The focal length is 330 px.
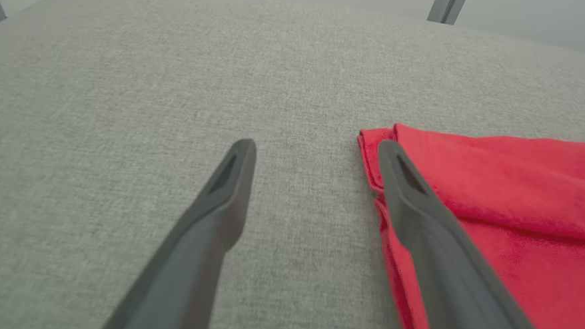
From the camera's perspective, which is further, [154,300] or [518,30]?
[518,30]

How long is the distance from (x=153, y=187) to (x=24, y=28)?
21.5cm

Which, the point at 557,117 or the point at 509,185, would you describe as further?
the point at 557,117

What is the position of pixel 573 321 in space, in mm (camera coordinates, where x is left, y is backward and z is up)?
(-119, -131, -68)

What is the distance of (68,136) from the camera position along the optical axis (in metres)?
0.183

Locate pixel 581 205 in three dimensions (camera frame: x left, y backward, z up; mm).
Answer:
(-151, -157, -23)

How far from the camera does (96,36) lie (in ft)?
0.836

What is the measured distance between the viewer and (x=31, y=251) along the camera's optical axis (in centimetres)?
14.4

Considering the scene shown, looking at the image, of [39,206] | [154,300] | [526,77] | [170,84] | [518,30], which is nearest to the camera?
[154,300]

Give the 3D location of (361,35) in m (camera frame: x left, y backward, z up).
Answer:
(-0.064, -0.289, 0.120)

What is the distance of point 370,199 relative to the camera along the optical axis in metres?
0.166

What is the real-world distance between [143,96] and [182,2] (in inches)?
6.08

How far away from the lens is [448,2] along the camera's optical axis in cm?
59.4

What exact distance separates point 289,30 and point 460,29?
7.30 inches

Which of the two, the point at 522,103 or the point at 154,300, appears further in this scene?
the point at 522,103

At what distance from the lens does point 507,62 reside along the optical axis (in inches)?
10.92

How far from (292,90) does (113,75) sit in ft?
0.384

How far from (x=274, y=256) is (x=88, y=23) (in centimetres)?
25.5

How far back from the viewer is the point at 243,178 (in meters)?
0.091

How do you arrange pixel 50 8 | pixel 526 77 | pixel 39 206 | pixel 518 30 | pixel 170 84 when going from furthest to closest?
pixel 518 30
pixel 50 8
pixel 526 77
pixel 170 84
pixel 39 206

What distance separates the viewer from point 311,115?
0.204 m

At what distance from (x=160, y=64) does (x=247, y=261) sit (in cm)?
15.7

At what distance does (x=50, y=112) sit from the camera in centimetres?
19.6
